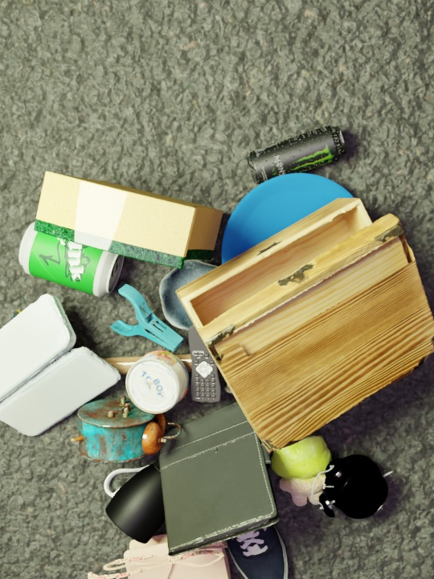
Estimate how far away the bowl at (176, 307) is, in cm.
109.9
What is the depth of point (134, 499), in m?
1.10
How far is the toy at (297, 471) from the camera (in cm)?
111.6
